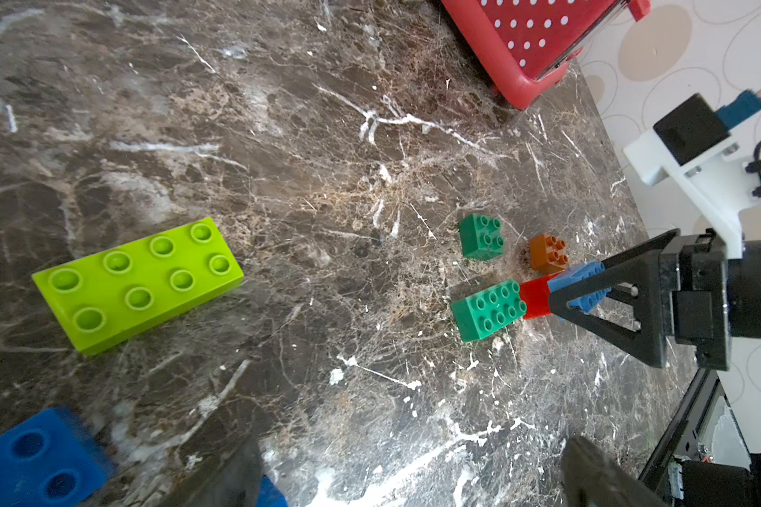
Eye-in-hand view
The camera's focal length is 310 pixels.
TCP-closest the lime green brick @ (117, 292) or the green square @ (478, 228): The lime green brick
